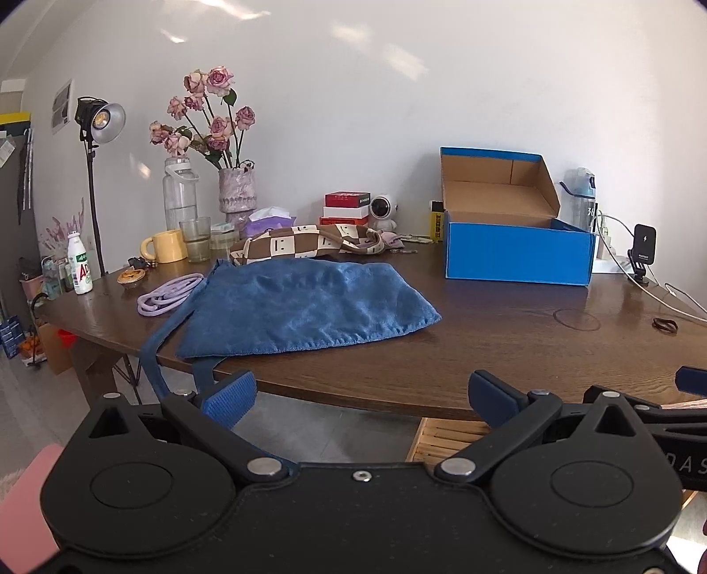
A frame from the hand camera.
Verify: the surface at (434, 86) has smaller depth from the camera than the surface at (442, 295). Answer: no
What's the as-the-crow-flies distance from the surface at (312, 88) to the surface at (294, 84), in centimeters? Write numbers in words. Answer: seven centimetres
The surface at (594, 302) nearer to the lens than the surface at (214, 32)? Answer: yes
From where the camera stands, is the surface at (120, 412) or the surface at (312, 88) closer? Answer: the surface at (120, 412)
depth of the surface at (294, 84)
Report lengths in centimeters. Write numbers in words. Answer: ninety-one centimetres
